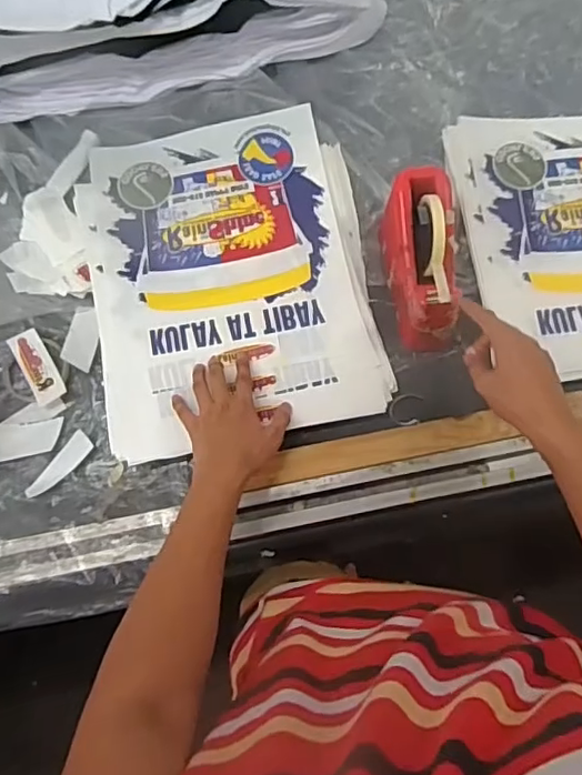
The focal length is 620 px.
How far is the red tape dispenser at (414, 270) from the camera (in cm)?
77.4
